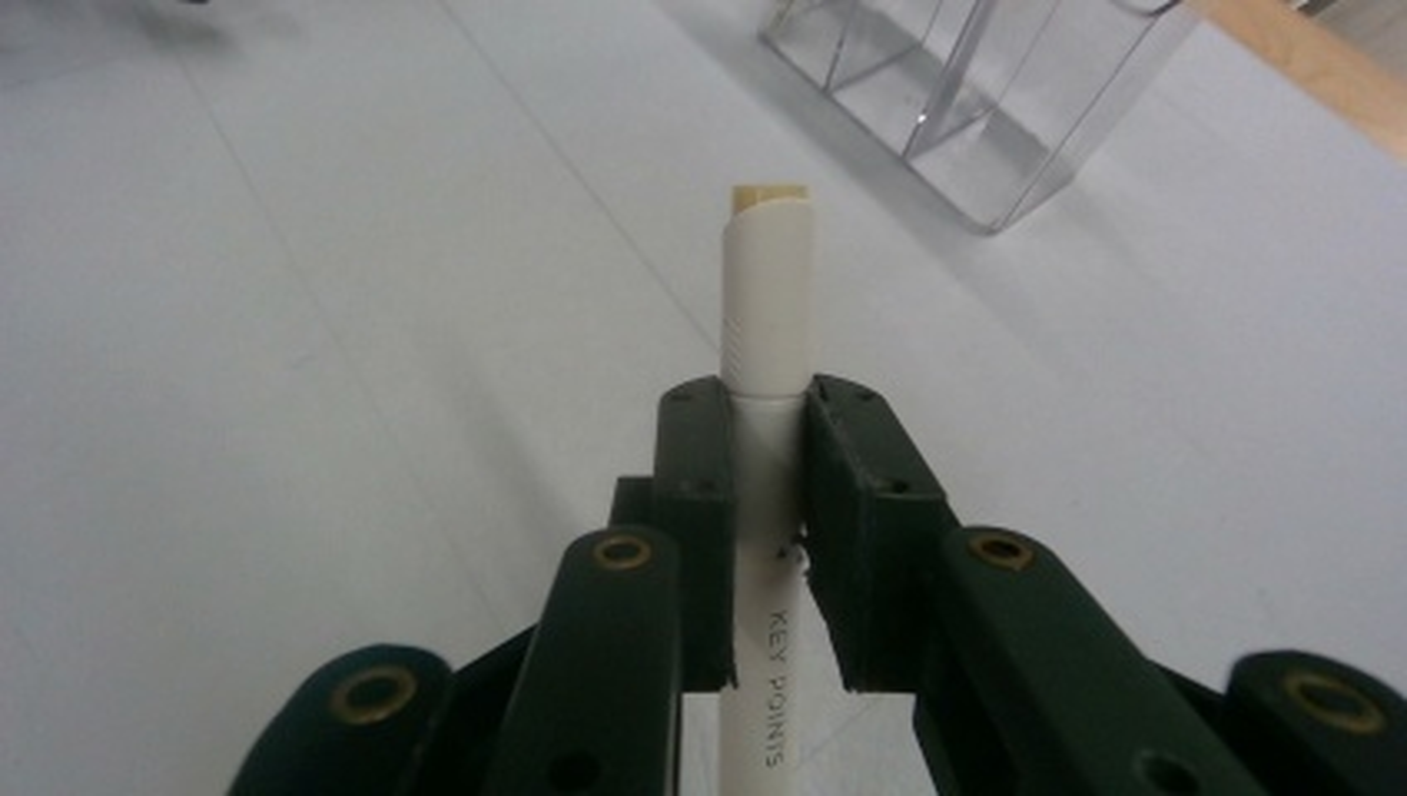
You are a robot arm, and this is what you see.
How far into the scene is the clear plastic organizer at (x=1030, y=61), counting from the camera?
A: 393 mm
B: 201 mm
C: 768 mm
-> B
